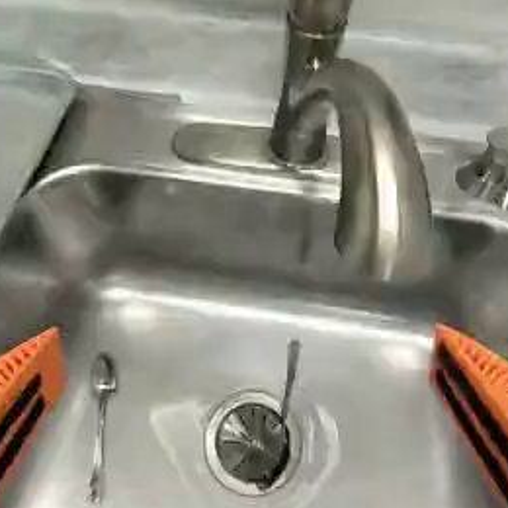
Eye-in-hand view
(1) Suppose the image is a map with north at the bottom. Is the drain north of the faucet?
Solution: Yes.
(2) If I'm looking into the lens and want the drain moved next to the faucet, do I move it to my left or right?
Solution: Left.
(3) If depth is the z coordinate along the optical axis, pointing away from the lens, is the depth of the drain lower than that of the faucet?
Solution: No.
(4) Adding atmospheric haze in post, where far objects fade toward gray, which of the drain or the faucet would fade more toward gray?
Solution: The drain.
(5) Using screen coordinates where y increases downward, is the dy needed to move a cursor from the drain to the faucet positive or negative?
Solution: Negative.
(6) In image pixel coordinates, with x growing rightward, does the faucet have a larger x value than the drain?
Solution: Yes.
